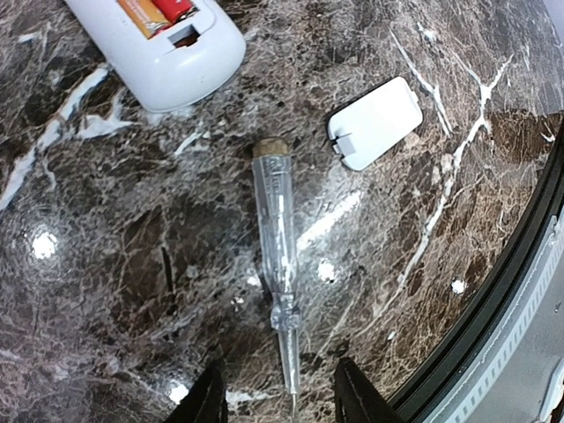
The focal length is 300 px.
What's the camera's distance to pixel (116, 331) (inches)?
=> around 3.9 inches
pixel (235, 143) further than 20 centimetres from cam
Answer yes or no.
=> no
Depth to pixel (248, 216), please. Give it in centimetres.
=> around 11.7 centimetres
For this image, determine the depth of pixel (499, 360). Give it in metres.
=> around 0.201 metres
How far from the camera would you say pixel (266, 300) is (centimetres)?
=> around 12.1 centimetres
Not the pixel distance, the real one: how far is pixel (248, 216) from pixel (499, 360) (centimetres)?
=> around 26.9 centimetres
